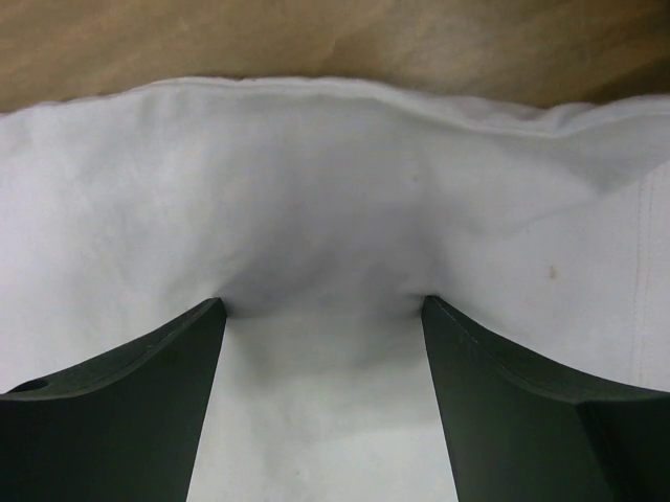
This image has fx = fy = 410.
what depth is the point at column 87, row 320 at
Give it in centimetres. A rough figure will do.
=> 16 cm
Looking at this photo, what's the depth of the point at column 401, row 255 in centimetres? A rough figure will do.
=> 14 cm
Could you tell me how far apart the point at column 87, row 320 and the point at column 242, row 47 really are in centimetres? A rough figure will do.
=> 12 cm
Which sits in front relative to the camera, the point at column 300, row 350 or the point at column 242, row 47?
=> the point at column 242, row 47
